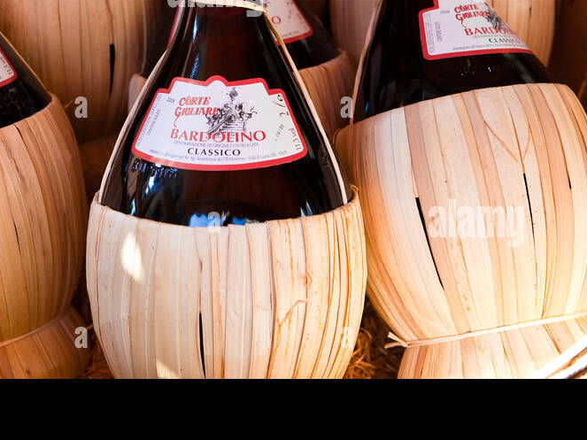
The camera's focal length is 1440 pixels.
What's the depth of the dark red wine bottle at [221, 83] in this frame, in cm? Around 73.9 cm.
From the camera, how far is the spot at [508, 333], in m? It's about 0.755 m away.
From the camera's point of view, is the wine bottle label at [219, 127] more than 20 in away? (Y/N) Y.
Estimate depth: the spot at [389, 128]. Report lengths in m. 0.770 m or so.
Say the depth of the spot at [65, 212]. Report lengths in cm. Close to 81.0 cm.
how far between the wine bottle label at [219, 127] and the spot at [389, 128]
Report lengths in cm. 10.1 cm
